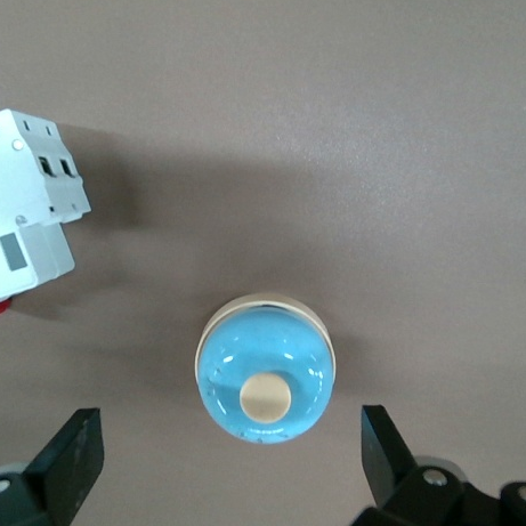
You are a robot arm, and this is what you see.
**Question:** Find the true width of the blue bell. Answer in centimetres. Number only.
**Answer:** 5.9

**Question:** depth of the blue bell
Answer in centimetres. Number only.
**Answer:** 17.1

